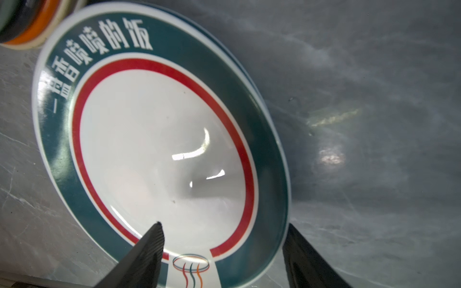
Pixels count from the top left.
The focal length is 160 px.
Q: Which way — right or left — should the gripper move to line up with the teal-banded plate at column 160, row 139?
A: Left.
Q: Quick check: if the gripper pushes 2.1cm straight ahead, do the fingertips go beyond the banded plate at column 149, row 149? (yes/no)
A: No.
Q: The gripper should steer clear of the banded plate at column 149, row 149. Does that mean moving down or up in the image?
A: Down.
Q: If the gripper has to reach the teal-banded plate at column 160, row 139, which way should it move vertically in the image, up or down?
A: Up.
Q: Would you say the claw sits to the right of the banded plate at column 149, row 149? (yes/no)
A: Yes.
